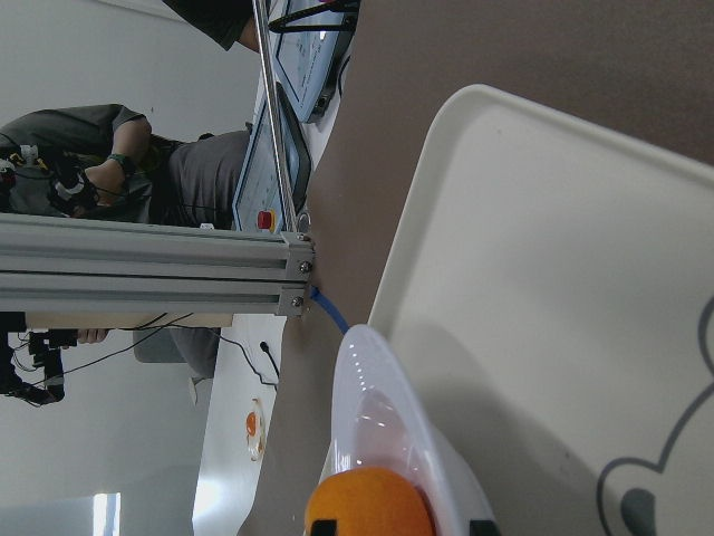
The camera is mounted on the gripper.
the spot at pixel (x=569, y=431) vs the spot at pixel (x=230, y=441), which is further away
The spot at pixel (x=230, y=441), I'd say.
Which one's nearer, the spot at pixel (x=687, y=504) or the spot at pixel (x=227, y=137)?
That's the spot at pixel (x=687, y=504).
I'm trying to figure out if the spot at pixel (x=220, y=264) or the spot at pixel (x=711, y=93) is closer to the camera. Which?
The spot at pixel (x=711, y=93) is nearer.
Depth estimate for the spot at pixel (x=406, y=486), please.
Roughly 7 inches from the viewpoint.
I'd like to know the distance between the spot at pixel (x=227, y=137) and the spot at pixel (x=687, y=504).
About 48 inches, straight-line.
